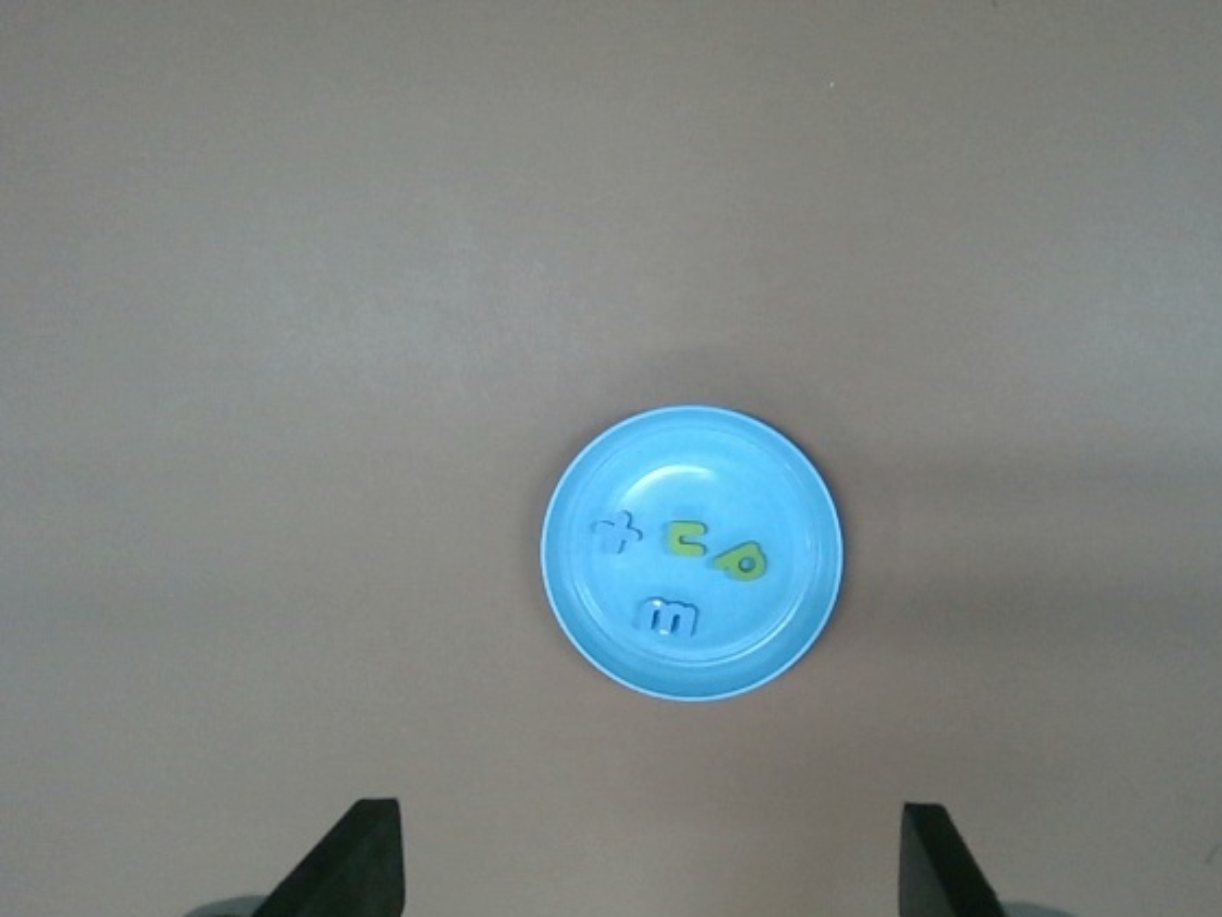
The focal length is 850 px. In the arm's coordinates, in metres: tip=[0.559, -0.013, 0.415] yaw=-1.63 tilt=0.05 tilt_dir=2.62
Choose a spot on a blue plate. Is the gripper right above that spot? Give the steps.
Blue plate: pixel (689, 532)
Spot straight below the gripper: (703, 541)
Offset right in the picture ~ -0.009 m
Offset up in the picture ~ 0.006 m
Picture right, in the arm's axes = (cos(yaw), sin(yaw)) = (cos(-1.63), sin(-1.63)) = (-0.059, -0.998)
Picture up, in the arm's axes = (-sin(yaw), cos(yaw)) = (0.998, -0.059)
Move = offset right * picture right + offset up * picture up = -0.009 * (-0.059, -0.998) + 0.006 * (0.998, -0.059) = (0.007, 0.009) m
New position = tip + move = (0.559, -0.013) + (0.007, 0.009) = (0.566, -0.004) m
Length of the move = sqrt(0.007**2 + 0.009**2) = 0.011 m
Lined up (within 0.02 m)? 0.011 < 0.02, so yes
